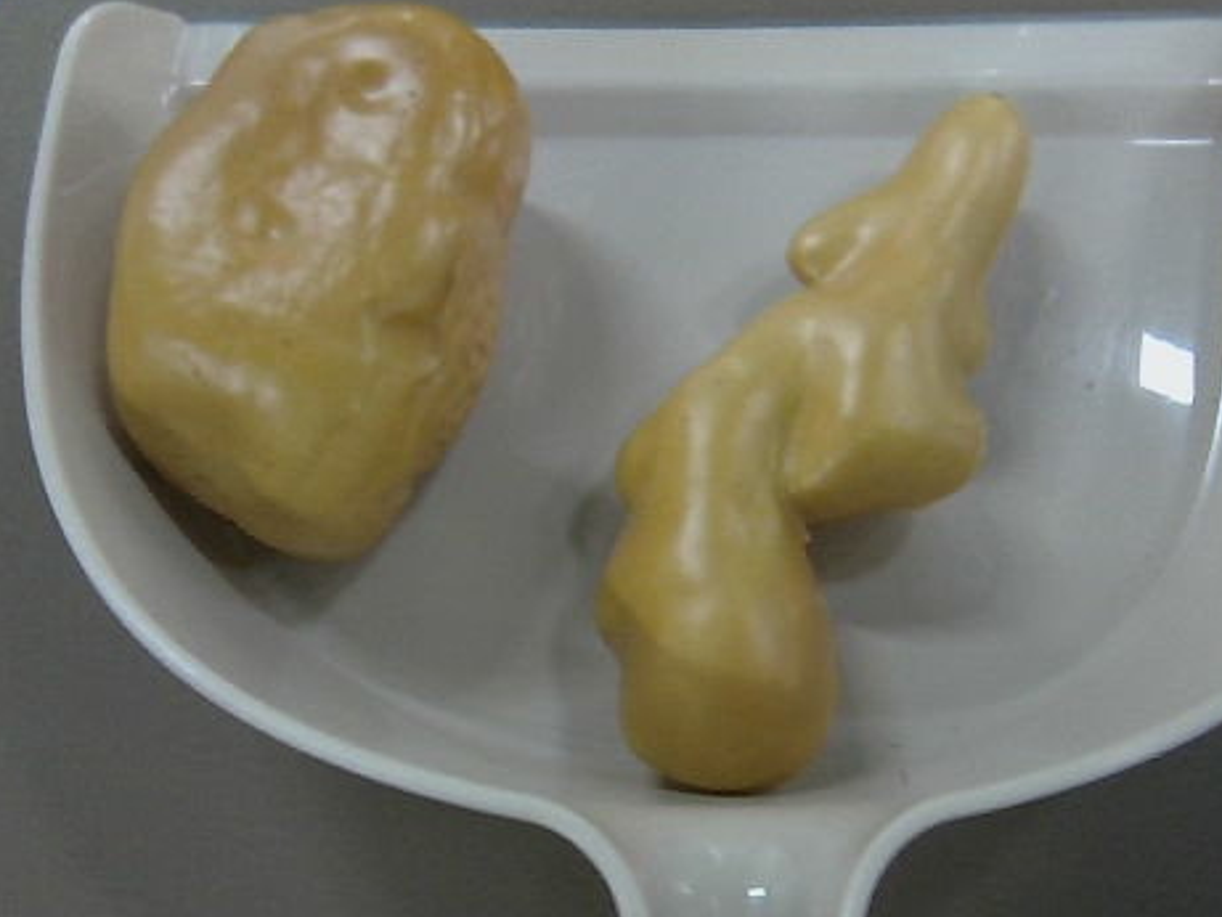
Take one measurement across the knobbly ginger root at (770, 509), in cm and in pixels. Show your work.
True span ~ 13.0 cm
Edges: (636, 751), (1000, 98)
Span in the image = sqrt((1000 - 636)**2 + (751 - 98)**2) = 748 px
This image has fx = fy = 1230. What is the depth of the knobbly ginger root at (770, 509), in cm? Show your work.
Distance from the camera = focal length * true span / span in the image = 1230 * 13.0 / 748 = 21.4 cm
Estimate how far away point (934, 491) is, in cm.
20.8
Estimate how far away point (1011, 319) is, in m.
0.24
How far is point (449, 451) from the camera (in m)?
0.23
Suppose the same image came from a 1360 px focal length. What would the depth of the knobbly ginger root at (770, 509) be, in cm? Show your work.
Distance from the camera = focal length * true span / span in the image = 1360 * 13.0 / 748 = 23.6 cm
